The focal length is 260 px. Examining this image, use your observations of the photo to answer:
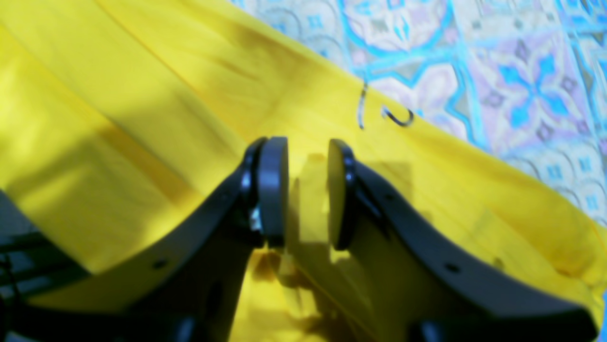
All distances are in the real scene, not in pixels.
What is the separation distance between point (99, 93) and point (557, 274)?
30.2 cm

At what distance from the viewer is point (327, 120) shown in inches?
6.63

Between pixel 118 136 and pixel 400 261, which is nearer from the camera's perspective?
pixel 400 261

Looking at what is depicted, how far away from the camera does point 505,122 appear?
7.36 inches

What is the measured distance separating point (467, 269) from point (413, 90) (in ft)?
0.528

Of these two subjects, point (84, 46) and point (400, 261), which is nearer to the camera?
point (400, 261)

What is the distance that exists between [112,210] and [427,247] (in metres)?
0.179

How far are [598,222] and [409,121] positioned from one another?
0.519 ft

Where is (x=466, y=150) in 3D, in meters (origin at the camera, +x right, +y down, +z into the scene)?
(0.112, -0.015, 0.178)

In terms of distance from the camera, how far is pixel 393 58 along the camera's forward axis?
0.621 ft

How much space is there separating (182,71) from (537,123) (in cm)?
25.3

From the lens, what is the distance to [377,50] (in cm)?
19.0

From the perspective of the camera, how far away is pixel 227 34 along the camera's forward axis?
6.89 inches

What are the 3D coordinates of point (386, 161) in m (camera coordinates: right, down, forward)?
(0.054, -0.007, 0.169)

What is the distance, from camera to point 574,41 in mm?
193

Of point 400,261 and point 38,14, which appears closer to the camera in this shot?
point 400,261

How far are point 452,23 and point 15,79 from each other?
1.005 feet

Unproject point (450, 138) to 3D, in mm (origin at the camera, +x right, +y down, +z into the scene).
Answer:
(103, -23, 182)

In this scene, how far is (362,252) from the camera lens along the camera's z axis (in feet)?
0.297

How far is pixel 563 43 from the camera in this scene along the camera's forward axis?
19.2 centimetres

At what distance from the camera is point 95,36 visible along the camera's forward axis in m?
0.167
